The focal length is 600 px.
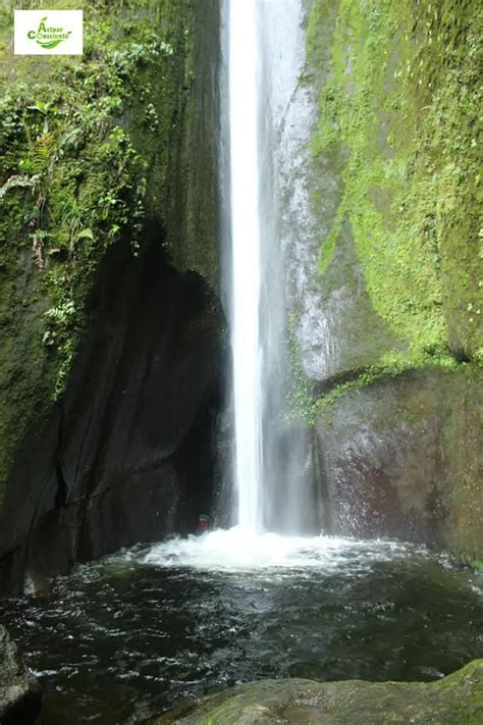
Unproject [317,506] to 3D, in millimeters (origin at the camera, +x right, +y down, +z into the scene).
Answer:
(1110, 2101, 8781)

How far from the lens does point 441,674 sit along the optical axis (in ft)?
13.7

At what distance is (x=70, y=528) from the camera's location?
7148 mm

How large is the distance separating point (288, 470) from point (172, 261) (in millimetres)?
3606

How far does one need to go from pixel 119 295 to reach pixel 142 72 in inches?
117

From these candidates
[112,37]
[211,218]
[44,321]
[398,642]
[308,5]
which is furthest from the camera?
[308,5]

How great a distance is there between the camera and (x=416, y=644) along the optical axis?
4715 mm

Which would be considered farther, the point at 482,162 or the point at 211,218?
the point at 211,218

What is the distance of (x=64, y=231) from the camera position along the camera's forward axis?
655cm

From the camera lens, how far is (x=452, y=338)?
7555 mm

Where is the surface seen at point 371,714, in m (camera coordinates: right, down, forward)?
(0.58, 1.58, 2.70)

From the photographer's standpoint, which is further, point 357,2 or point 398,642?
point 357,2

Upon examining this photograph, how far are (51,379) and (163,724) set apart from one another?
3651 millimetres

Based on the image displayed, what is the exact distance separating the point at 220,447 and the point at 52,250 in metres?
4.54

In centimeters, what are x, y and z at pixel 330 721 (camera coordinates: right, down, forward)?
(41, 166, 278)

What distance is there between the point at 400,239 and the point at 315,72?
160 inches

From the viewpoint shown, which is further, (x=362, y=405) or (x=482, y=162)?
(x=362, y=405)

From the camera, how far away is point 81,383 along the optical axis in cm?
671

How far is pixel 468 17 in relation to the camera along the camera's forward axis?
6.41 m

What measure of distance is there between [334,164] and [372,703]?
8.80 m

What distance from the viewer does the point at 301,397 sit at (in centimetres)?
929

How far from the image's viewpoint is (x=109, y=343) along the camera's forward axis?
7191 mm

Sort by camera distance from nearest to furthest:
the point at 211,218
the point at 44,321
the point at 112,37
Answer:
1. the point at 44,321
2. the point at 112,37
3. the point at 211,218
